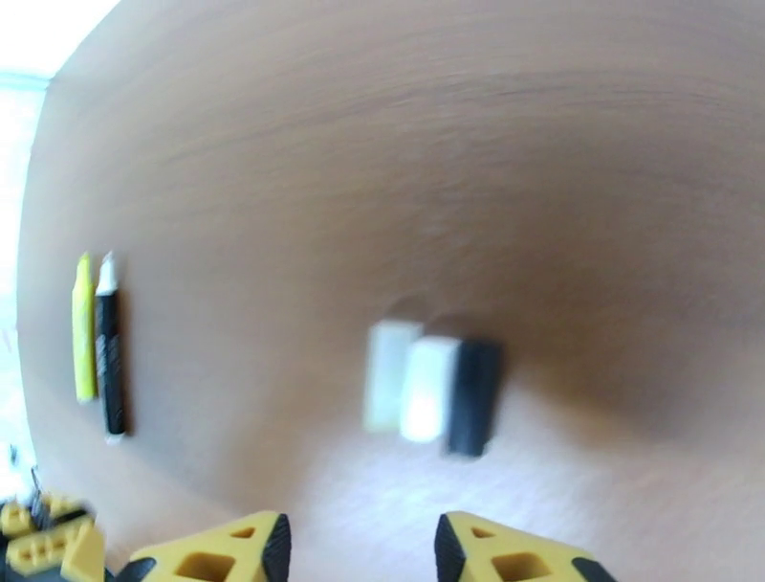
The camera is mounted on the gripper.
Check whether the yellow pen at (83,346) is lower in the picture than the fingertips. No.
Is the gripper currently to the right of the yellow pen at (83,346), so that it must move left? Yes.
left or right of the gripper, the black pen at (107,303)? Left.
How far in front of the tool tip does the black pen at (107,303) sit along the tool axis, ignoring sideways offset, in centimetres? 15.3 centimetres.
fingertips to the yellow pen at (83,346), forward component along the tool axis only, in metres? 0.161 metres.
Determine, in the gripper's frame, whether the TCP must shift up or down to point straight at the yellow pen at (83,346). Down.
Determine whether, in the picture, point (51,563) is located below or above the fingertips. Below.
